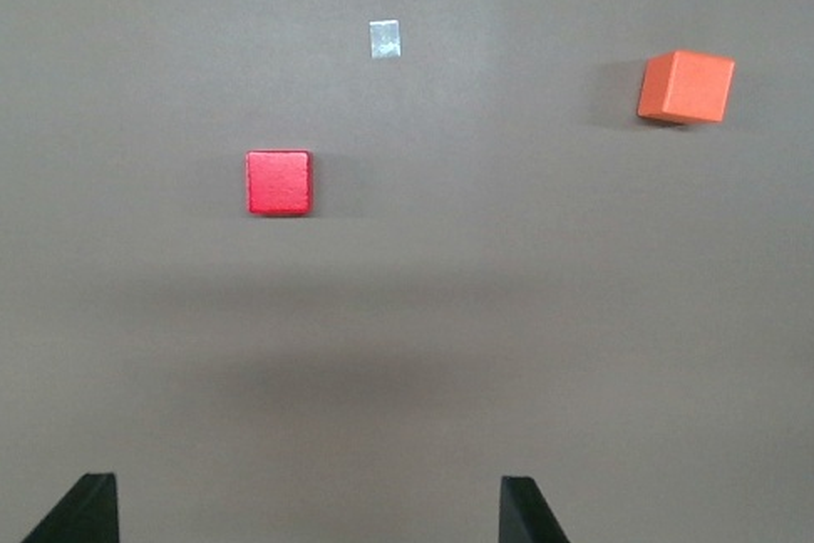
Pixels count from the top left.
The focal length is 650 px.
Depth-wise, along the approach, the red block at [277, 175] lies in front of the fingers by 35.4 cm.
